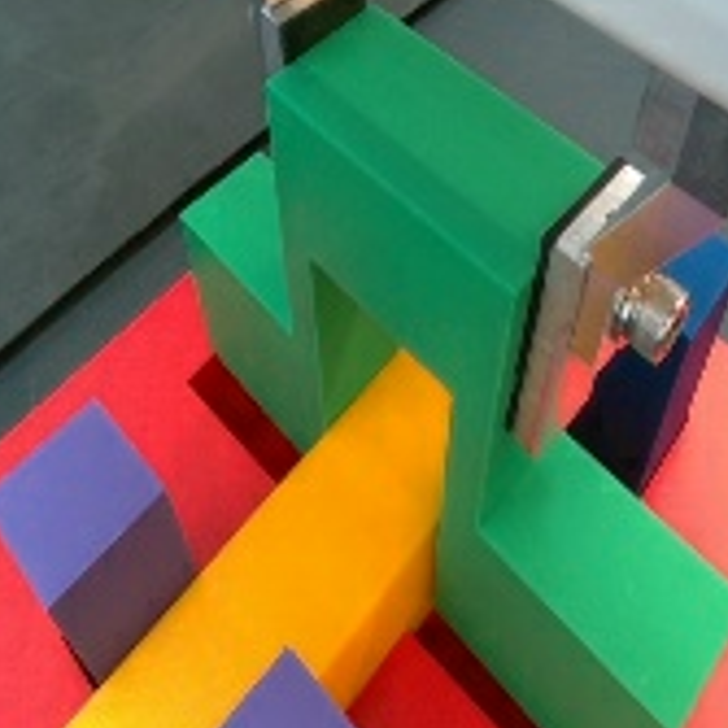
what is distance of the point at <215, 220> to the camera
Measure in centimeters.
20.5 cm
how far away is the point at <455, 298> from the point at <215, 220>
Measure in centimeters.
10.5 cm
Tell me the distance from the camera to the point at <106, 289>. Measure in centimeters.
34.5 cm
Estimate depth: the point at <455, 298>. Measure in centimeters.
12.2 cm
Determine the distance from the point at <106, 289> to the point at <333, 272>. Measure in centimeters.
22.8 cm
Depth of the point at <333, 272> from the viewer in centimeters?
15.2 cm
Depth-wise, the point at <241, 98> or the point at <128, 651>: which comes first?
The point at <128, 651>
Work out how far the point at <71, 690> is from the camera's viewpoint. Measure in centimeters.
18.4 cm
